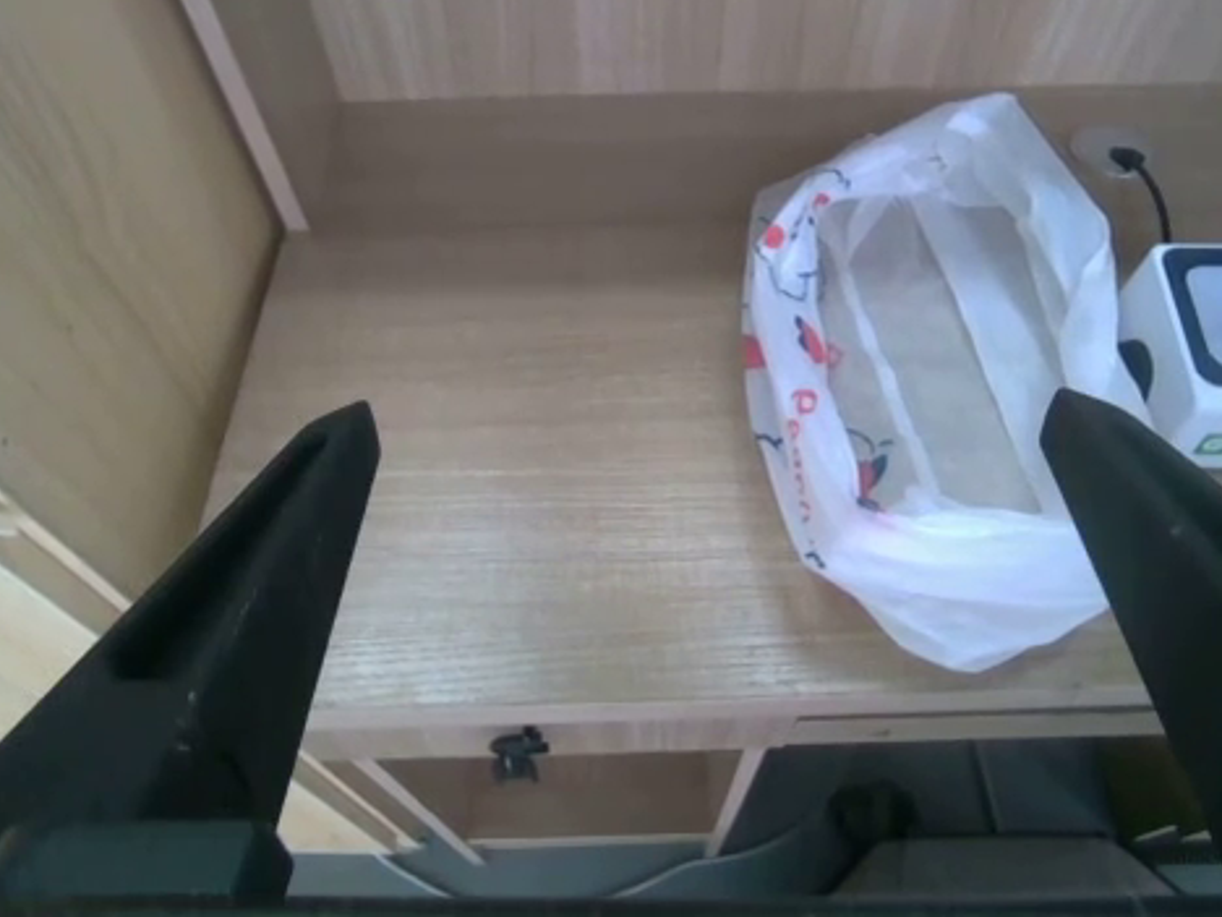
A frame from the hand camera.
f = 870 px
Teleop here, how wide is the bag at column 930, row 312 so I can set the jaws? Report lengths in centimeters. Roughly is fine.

20 cm

